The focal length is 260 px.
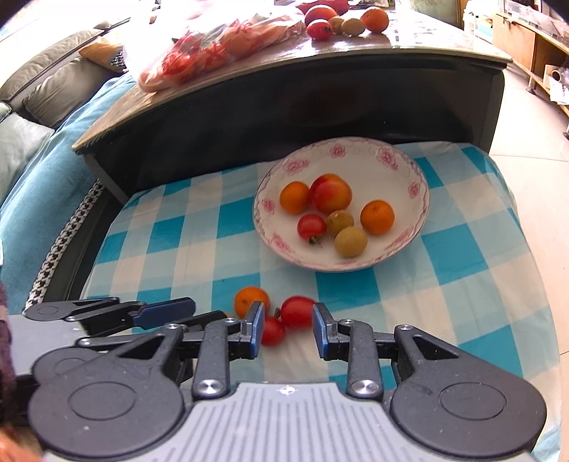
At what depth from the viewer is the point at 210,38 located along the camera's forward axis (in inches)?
9.16

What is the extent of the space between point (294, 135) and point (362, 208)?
0.135m

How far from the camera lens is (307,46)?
9.25 inches

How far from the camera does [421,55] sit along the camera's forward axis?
0.634 feet

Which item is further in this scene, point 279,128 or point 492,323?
point 279,128

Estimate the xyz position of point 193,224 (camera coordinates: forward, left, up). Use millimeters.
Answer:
(340, 124, 31)

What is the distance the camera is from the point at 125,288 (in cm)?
30.6

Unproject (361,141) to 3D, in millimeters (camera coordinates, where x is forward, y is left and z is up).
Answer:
(293, -91, 128)

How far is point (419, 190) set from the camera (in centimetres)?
23.6

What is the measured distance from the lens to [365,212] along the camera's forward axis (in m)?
0.242

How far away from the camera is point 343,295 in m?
0.235

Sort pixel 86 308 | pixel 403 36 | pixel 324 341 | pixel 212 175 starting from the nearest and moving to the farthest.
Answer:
1. pixel 324 341
2. pixel 86 308
3. pixel 403 36
4. pixel 212 175

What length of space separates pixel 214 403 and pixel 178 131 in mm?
357

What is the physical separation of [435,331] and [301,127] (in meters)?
0.274

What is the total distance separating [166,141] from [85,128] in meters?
0.276

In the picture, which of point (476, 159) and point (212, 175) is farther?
point (212, 175)

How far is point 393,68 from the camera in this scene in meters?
0.220
